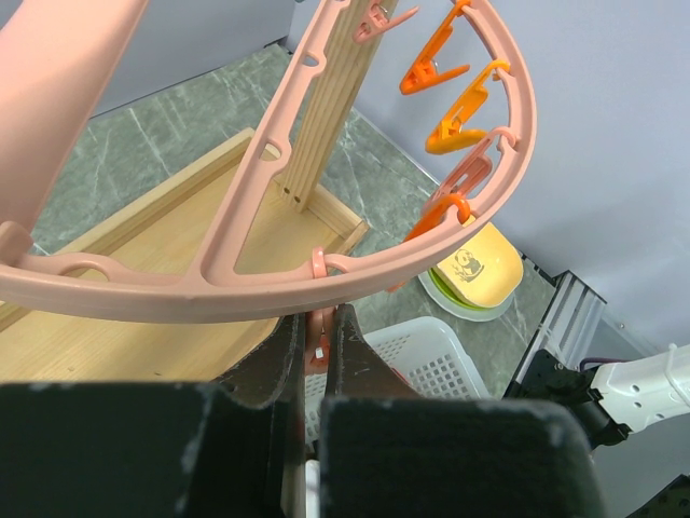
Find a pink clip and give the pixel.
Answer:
(316, 343)

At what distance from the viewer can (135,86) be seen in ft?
2.083

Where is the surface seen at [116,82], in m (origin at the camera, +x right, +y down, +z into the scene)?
(-0.329, -0.260, 0.607)

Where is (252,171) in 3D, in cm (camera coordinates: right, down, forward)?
(-2.8, -2.8, 13.1)

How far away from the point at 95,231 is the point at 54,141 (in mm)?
427

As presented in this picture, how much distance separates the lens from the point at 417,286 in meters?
0.657

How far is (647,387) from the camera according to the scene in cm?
44.7

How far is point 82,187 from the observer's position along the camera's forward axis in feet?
1.808

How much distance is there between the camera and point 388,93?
2.564ft

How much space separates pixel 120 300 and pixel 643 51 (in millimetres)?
664

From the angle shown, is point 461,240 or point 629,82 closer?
point 461,240

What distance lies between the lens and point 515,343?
0.671m

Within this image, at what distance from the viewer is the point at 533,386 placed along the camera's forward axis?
61.7 cm

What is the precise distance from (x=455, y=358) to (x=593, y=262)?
1.336ft

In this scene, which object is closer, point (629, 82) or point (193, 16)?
point (629, 82)

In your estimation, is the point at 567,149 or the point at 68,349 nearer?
the point at 68,349

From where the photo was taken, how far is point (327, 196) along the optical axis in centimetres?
60.9

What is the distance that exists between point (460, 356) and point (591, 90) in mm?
417
